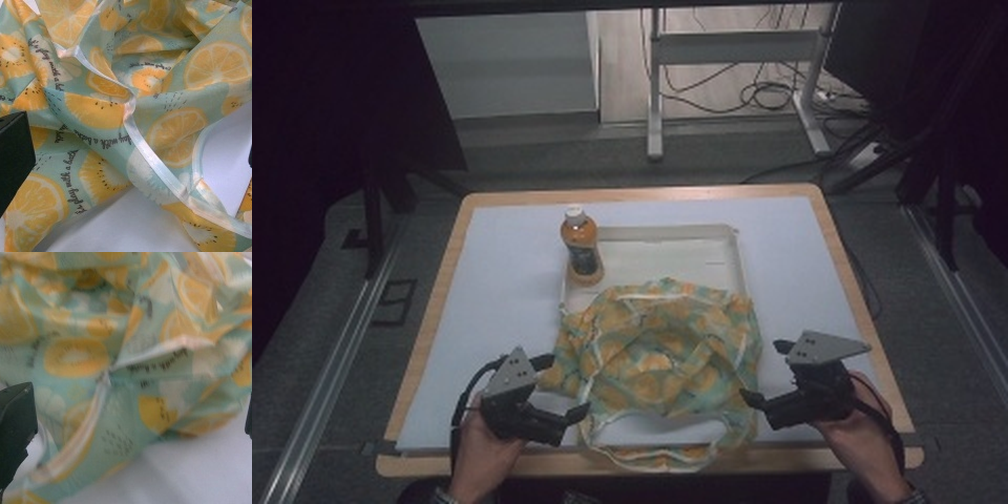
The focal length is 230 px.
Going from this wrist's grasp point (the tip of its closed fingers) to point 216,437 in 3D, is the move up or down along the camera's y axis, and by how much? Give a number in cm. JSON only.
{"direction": "down", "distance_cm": 3.8}

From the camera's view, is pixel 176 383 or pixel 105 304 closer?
pixel 176 383

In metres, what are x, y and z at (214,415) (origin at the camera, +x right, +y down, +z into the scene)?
(0.060, 0.025, 0.155)

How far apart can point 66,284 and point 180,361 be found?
189 millimetres

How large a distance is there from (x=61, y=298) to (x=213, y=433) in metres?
0.205

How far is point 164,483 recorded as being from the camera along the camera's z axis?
0.154 meters

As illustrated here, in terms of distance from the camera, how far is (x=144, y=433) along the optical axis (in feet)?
0.451

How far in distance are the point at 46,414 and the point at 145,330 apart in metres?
0.082

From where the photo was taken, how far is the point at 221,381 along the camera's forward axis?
0.136 m

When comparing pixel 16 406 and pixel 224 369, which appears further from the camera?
pixel 224 369

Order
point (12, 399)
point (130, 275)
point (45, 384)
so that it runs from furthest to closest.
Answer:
point (130, 275) → point (45, 384) → point (12, 399)

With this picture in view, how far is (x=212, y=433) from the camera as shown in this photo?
0.576 ft

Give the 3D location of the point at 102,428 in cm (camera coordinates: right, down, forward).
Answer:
(-1.4, 3.0, 13.3)

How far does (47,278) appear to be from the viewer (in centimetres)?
24.8

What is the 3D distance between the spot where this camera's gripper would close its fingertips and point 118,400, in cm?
2.5

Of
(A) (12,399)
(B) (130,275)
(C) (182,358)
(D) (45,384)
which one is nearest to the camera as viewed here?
(A) (12,399)

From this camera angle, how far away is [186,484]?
15.4cm

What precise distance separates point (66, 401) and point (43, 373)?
28 mm

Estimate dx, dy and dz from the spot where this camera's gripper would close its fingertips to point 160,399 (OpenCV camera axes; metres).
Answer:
(0.013, 0.006, 0.021)

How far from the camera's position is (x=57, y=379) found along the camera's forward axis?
0.503ft

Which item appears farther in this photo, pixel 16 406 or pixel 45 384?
pixel 45 384

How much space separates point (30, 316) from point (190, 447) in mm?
146

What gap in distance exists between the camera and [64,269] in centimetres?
23.6

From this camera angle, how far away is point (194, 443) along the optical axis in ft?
0.558

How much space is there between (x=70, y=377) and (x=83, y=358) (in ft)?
0.052

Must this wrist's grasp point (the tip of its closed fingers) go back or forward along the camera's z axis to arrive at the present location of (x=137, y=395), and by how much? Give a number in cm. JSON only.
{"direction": "forward", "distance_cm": 2.1}

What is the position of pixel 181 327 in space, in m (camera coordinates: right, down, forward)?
(0.032, -0.029, 0.133)
